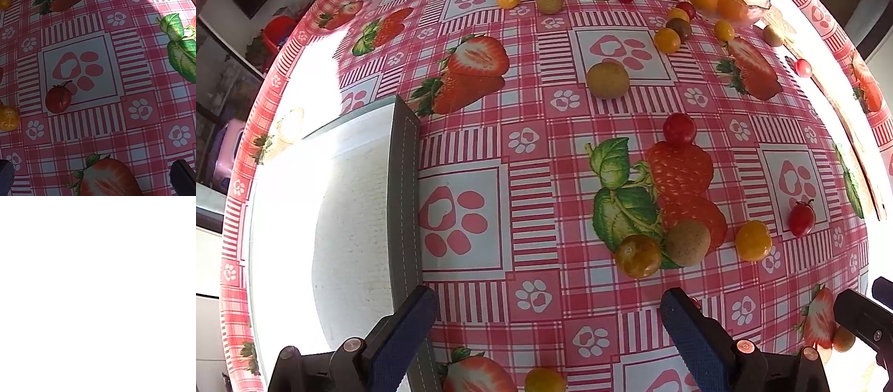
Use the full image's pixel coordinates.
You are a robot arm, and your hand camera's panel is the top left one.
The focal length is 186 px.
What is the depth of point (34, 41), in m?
0.188
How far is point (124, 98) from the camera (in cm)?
15.8
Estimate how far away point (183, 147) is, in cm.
14.1
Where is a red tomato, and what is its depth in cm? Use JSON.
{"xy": [58, 99], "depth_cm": 15.2}
